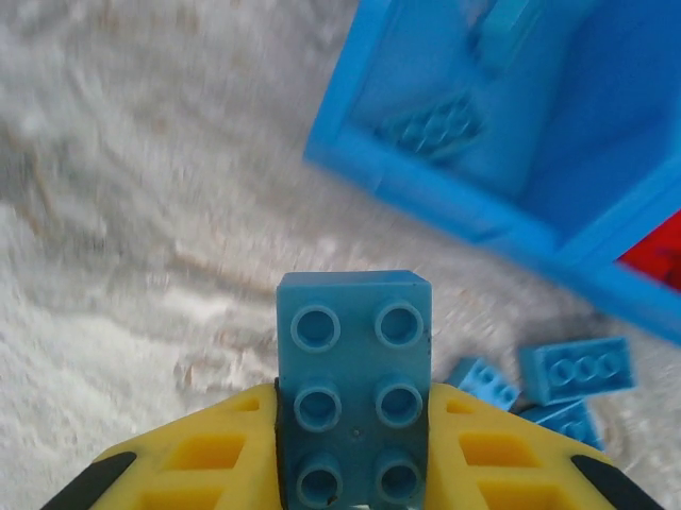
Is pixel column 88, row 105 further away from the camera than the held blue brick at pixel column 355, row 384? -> Yes
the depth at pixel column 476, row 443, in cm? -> 7.0
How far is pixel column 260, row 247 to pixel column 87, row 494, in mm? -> 193
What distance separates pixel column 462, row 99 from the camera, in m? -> 0.262
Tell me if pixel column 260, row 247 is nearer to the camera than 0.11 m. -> No
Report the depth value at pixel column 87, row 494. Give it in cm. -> 5.3
